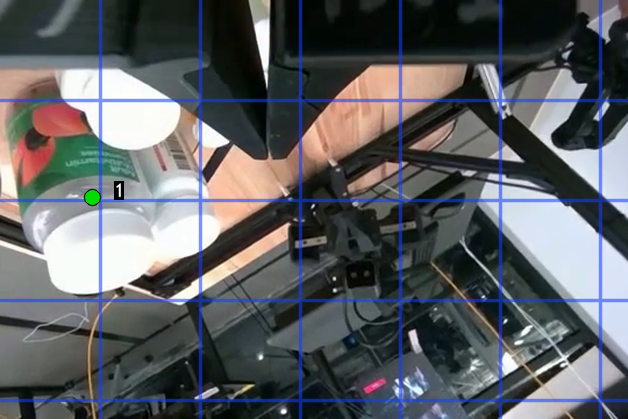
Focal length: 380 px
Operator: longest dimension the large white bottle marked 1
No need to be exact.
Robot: That's around 5 inches.
